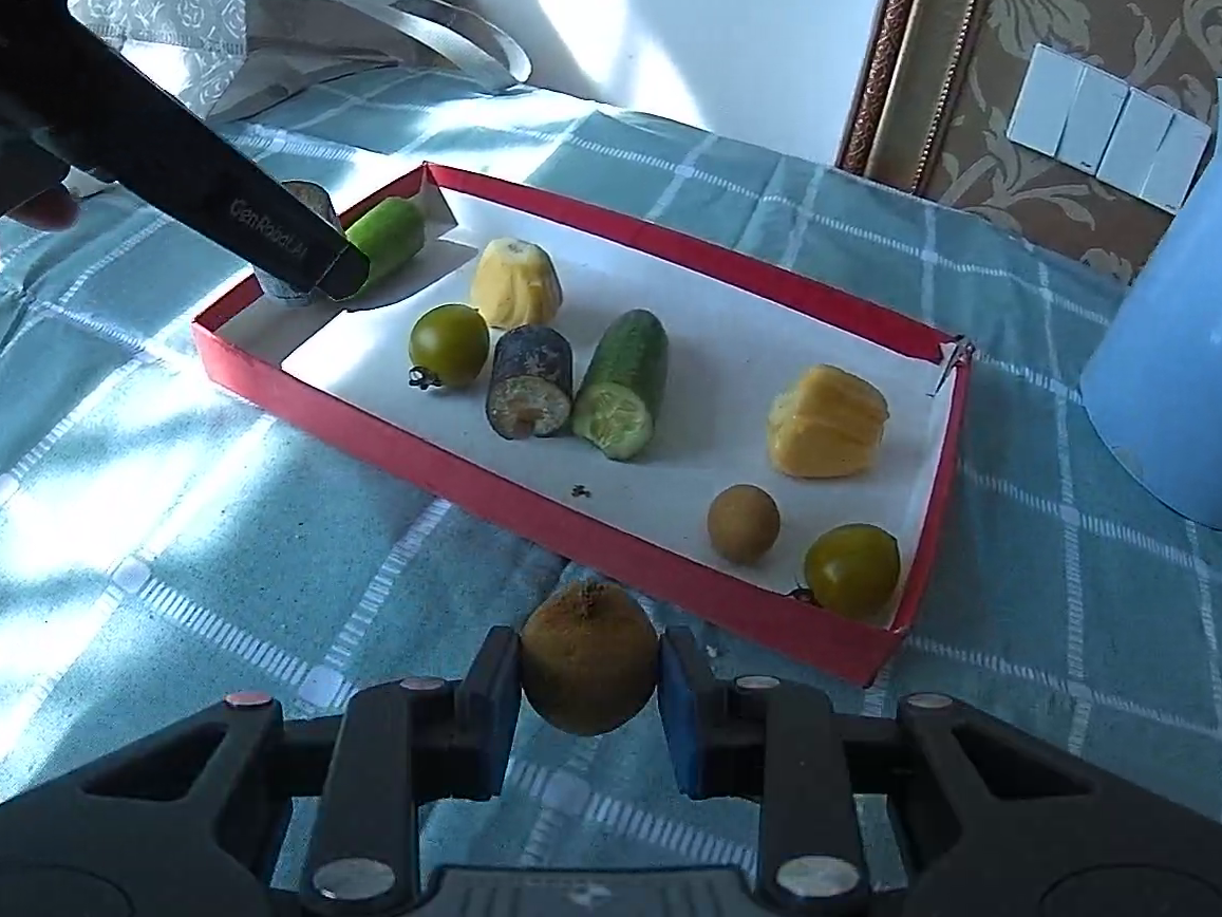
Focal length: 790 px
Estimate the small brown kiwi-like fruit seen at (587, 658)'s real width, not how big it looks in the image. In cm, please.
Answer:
2.6 centimetres.
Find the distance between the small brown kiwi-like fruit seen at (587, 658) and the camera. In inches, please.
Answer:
5.1 inches.
